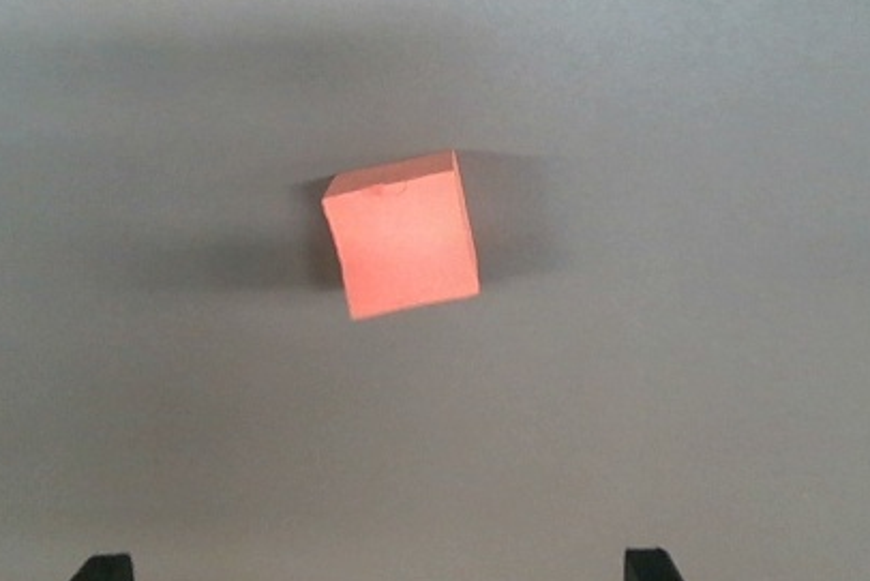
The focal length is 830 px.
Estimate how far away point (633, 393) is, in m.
0.461
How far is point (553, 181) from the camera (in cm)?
42.8
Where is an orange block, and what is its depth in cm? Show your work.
Location: (399, 215)
Opposite edges: (337, 249), (469, 221)
Span in pixels = sqrt((469 - 337)^2 + (249 - 221)^2) = 135 px
Actual span ≈ 6.1 cm
Depth = focal length * actual span / span in pixels = 830 * 6.1 / 135 = 37.5 cm
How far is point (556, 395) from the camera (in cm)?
46.4
